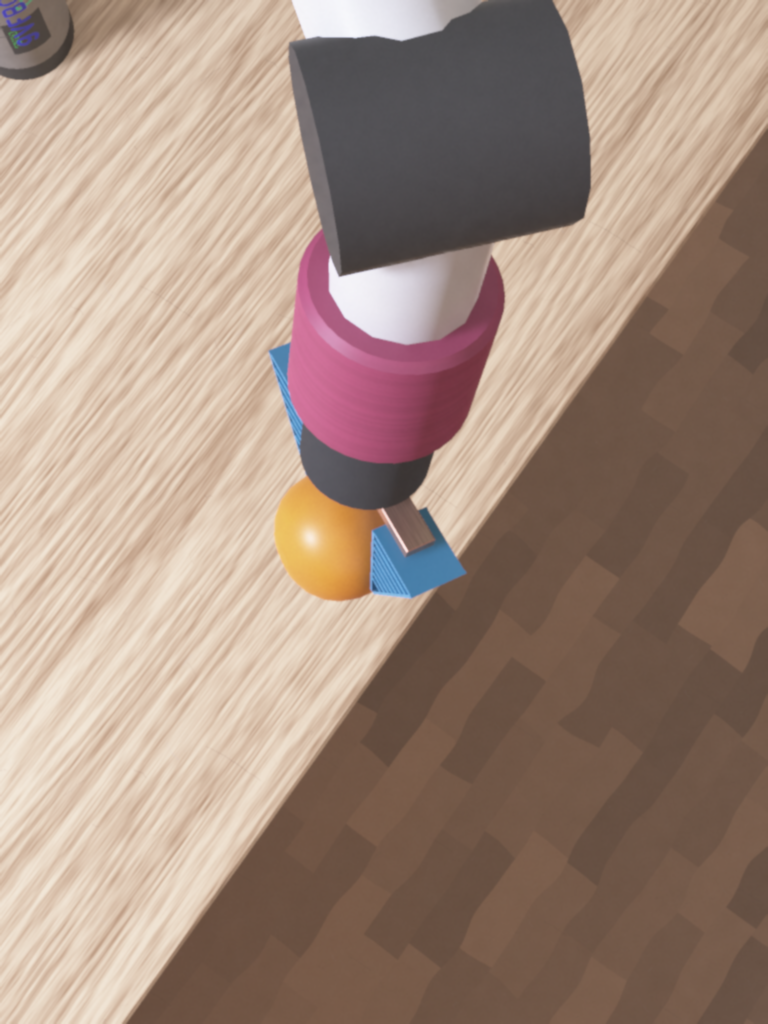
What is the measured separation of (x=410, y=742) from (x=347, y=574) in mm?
1076

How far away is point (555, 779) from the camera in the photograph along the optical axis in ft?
5.350

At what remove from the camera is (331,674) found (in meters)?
0.747

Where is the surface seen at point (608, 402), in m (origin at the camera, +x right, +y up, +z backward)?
(0.296, 0.144, -1.697)

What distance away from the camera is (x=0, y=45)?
744 millimetres

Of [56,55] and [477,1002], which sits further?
[477,1002]

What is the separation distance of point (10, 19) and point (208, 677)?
386 millimetres

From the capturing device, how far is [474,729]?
64.38 inches

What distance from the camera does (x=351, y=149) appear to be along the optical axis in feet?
1.134

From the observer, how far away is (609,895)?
1.615 metres

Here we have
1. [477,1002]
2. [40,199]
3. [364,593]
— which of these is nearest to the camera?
[364,593]

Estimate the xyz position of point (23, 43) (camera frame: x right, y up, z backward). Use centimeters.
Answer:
(-20.9, 27.1, -74.6)

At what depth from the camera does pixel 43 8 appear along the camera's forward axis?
0.731 m

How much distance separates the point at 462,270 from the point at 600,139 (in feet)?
1.438

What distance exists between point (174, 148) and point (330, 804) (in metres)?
1.020

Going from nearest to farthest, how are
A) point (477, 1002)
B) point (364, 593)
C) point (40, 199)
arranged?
point (364, 593)
point (40, 199)
point (477, 1002)

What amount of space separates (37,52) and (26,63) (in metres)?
0.011

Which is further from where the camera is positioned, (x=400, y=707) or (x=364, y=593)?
(x=400, y=707)

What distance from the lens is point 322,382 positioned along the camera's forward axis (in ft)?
1.481

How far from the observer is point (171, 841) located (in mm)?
732

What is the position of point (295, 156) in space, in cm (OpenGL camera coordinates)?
(-5.4, 21.7, -78.7)

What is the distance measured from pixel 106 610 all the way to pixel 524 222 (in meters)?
0.448
